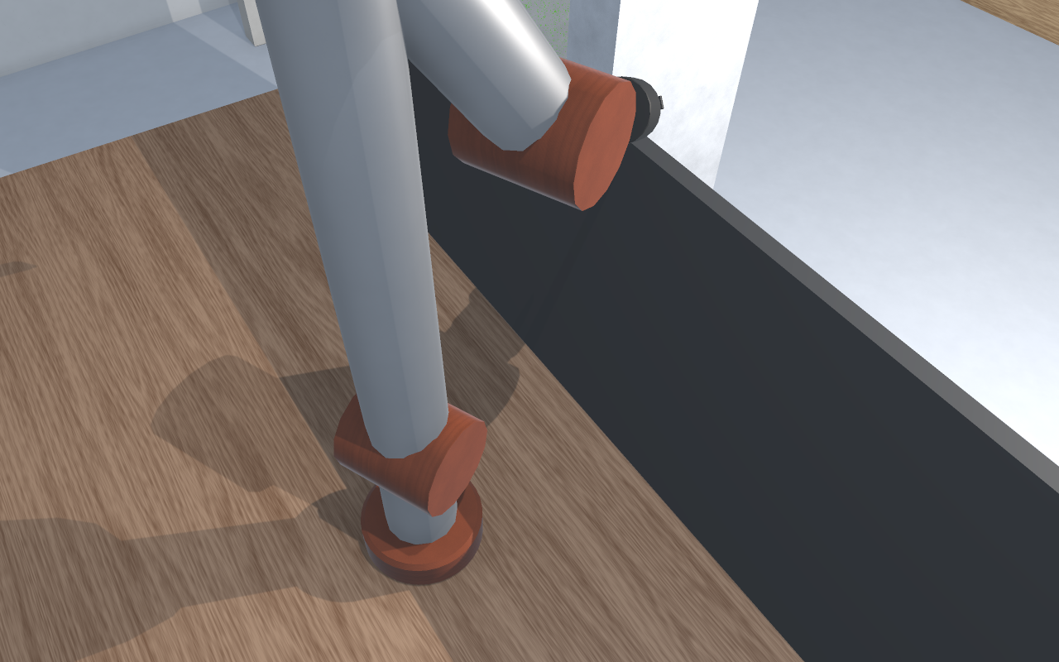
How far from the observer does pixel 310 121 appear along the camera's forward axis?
0.391 m

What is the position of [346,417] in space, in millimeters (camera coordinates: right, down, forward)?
(-138, 65, 637)

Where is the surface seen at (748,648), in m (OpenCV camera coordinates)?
(0.183, 0.266, 0.707)

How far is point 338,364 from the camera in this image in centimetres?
89.5

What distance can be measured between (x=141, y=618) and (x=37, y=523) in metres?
0.148

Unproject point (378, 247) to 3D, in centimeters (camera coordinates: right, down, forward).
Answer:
(-8.1, -4.5, 45.4)

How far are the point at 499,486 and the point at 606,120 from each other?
0.416 metres

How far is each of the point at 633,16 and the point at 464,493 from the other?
0.799 m

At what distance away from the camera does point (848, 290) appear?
2.167 m

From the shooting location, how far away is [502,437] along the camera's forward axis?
839 millimetres

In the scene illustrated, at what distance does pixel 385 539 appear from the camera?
2.381 ft

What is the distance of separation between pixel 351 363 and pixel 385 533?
9.28 inches

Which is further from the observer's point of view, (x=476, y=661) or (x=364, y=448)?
(x=476, y=661)

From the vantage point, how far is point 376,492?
75.6 cm

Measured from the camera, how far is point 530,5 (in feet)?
8.023

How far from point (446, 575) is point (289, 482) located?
182 mm

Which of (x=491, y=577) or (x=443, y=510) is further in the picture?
(x=491, y=577)

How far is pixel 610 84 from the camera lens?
0.488 metres

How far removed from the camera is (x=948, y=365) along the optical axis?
2.011m

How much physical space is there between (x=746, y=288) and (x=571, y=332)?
0.383m

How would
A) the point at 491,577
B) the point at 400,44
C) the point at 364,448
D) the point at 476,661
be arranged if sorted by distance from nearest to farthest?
the point at 400,44
the point at 364,448
the point at 476,661
the point at 491,577

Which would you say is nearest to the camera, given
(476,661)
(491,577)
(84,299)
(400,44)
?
(400,44)
